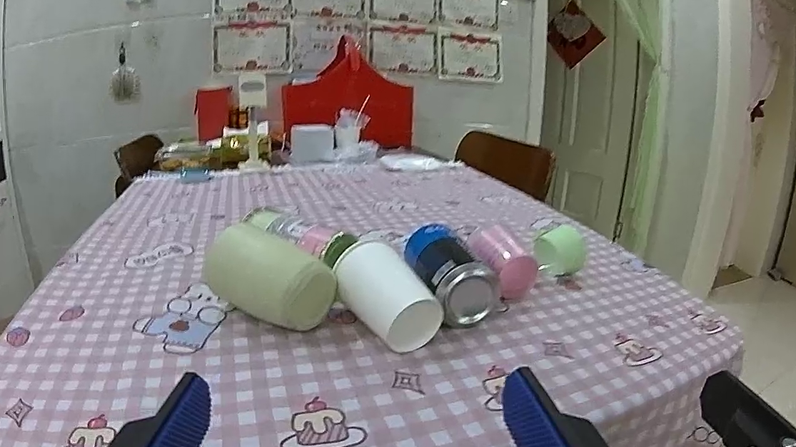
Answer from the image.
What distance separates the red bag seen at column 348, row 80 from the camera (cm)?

Around 126.8 cm.

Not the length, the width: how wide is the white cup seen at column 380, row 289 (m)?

Probably around 0.058 m.

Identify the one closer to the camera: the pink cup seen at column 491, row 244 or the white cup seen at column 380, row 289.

The white cup, by the look of it.

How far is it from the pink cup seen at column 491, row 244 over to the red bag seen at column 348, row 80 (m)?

0.988 m or so.

